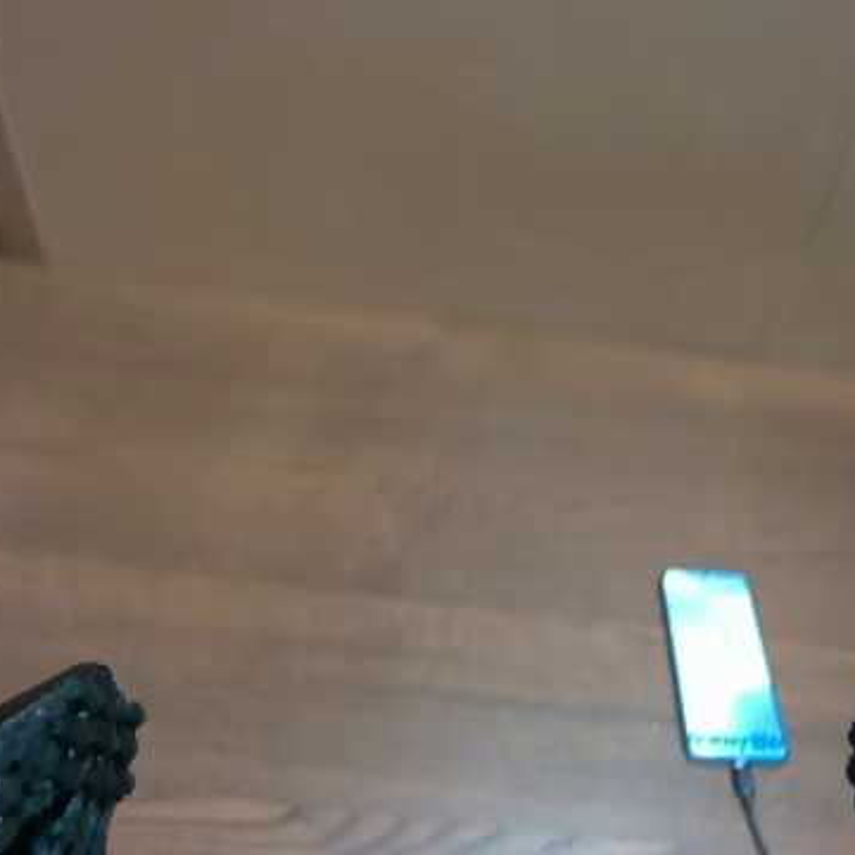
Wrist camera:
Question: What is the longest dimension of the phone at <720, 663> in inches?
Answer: about 6.2 inches

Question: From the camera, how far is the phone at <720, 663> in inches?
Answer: about 23.6 inches

